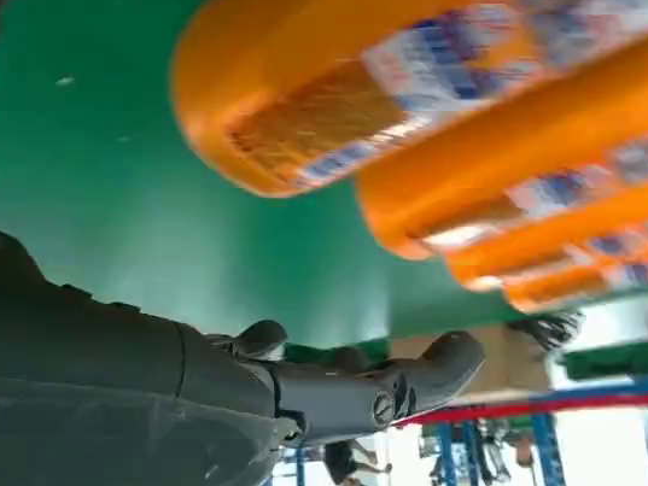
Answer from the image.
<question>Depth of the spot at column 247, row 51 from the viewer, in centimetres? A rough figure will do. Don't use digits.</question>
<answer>Eighteen centimetres.</answer>
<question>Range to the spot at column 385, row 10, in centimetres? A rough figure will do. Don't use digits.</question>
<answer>Sixteen centimetres.</answer>
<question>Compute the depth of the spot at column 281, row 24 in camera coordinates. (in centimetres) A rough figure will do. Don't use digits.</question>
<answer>Seventeen centimetres.</answer>
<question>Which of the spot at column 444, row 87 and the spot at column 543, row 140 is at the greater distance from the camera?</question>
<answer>The spot at column 543, row 140.</answer>
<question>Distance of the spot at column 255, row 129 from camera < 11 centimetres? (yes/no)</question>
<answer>No.</answer>
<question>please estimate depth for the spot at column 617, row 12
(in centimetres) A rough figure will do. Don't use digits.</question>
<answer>Fifteen centimetres.</answer>
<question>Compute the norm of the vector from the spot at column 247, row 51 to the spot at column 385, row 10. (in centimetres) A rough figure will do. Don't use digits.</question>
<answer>Five centimetres.</answer>
